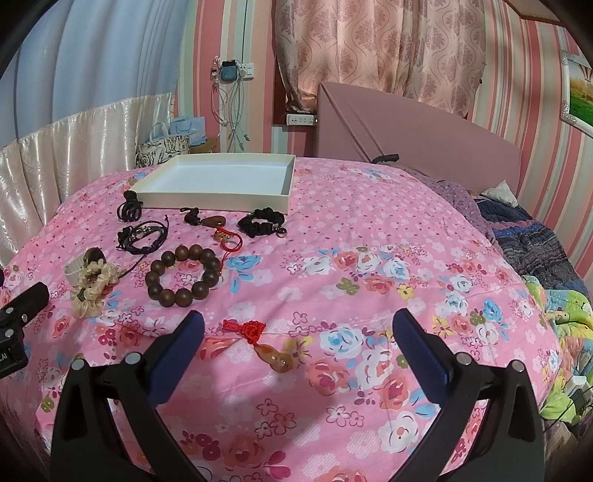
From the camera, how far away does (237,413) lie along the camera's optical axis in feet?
0.433

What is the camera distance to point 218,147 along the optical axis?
1.150 m

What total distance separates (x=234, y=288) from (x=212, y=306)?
0.034m

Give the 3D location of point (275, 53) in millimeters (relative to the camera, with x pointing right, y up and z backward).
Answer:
(-112, 972, -868)

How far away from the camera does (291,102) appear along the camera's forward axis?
106.1 cm

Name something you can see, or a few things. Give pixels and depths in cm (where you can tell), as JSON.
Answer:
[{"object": "black scrunchie", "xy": [261, 222], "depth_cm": 34.4}, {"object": "pink headboard", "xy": [426, 136], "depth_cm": 112.2}, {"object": "bead bracelet", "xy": [182, 274]}, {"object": "tray", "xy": [222, 185], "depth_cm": 44.8}, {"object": "red-knot gourd pendant", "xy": [278, 360], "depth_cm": 17.5}, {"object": "brown pendant", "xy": [215, 222], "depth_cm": 32.9}]

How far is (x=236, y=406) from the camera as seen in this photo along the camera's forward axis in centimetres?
13.7

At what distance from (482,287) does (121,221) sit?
61.2cm

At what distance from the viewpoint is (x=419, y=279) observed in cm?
26.1

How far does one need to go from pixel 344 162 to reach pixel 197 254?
1.656ft

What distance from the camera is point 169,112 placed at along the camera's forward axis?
0.970 m

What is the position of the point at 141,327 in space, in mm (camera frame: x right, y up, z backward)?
(-153, -82, -176)

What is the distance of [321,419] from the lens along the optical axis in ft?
0.438

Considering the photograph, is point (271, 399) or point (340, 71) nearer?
point (271, 399)

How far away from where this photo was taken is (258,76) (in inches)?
37.19

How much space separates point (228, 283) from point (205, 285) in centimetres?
2.8

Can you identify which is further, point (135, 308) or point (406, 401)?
point (135, 308)

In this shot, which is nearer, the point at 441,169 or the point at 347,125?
the point at 347,125
